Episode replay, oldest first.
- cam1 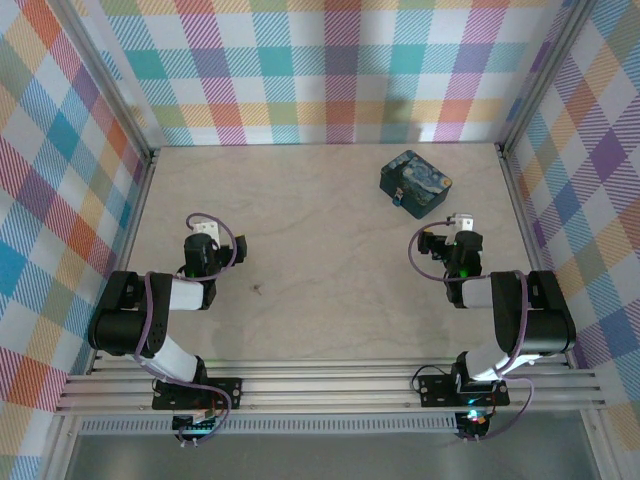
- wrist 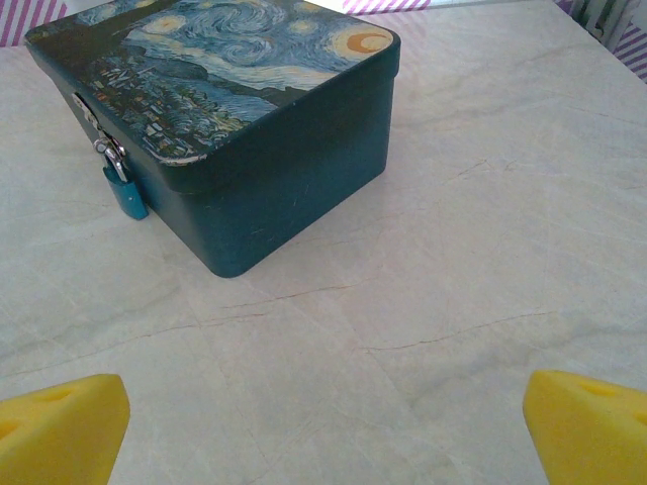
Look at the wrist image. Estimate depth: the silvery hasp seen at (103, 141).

0.194 metres

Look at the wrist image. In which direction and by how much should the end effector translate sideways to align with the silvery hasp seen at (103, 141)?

left by 0.108 metres

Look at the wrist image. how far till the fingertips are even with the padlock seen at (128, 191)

0.133 metres

